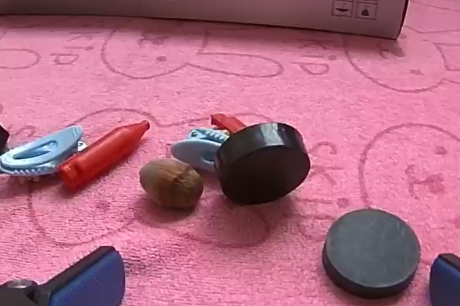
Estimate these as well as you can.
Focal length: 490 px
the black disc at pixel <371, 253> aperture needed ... 3.3 centimeters
